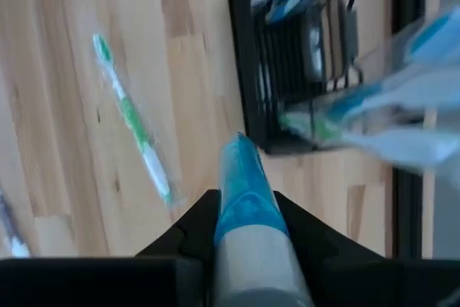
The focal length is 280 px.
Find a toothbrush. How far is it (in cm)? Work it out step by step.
Position in the image: (129, 115)
Edges: (94, 35), (170, 202)
Apparent size = sqrt((170 - 94)**2 + (202 - 35)**2) = 183 px
Physical size ~ 19.1 cm
Depth = focal length * physical size / apparent size = 280 * 19.1 / 183 = 29.2 cm
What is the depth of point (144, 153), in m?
0.30
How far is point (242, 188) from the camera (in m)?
0.09
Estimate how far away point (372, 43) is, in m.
0.28
